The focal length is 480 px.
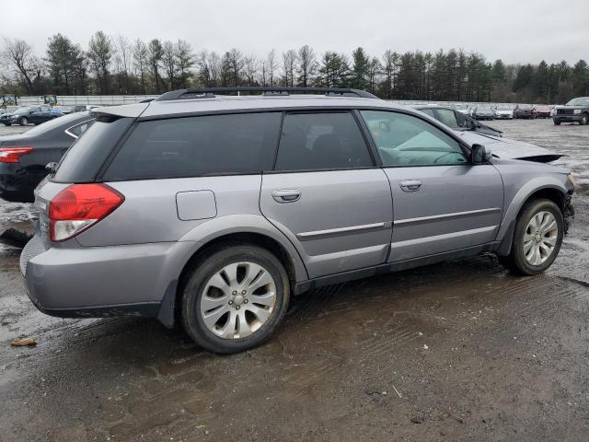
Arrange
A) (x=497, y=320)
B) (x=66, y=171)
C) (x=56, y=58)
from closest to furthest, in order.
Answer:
1. (x=66, y=171)
2. (x=497, y=320)
3. (x=56, y=58)

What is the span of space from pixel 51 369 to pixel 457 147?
3540 mm

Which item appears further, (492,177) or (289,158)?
(492,177)

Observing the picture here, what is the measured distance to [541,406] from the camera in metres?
2.63

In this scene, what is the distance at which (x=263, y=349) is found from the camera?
329 centimetres

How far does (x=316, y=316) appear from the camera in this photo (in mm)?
3787

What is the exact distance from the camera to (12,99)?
6025cm

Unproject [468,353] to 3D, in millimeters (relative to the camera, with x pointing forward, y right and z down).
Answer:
(3191, 1170, 886)

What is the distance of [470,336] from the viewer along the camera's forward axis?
11.2ft

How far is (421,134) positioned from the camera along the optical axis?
4.04 meters

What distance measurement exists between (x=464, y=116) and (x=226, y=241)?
33.3 feet

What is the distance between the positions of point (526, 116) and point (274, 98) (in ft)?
192

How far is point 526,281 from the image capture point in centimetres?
444

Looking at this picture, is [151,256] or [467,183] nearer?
[151,256]

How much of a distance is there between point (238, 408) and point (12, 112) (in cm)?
4422

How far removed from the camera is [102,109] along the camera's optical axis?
11.3ft

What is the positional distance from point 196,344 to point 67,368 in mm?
827

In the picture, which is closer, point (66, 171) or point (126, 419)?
point (126, 419)

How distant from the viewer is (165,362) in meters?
3.14

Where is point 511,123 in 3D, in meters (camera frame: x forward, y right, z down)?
(42.88, 19.53, -8.75)

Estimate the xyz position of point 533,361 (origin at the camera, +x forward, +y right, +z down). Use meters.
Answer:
(3.08, 1.55, 0.91)

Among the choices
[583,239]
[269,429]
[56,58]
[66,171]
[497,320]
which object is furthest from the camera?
[56,58]

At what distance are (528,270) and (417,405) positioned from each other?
2457mm
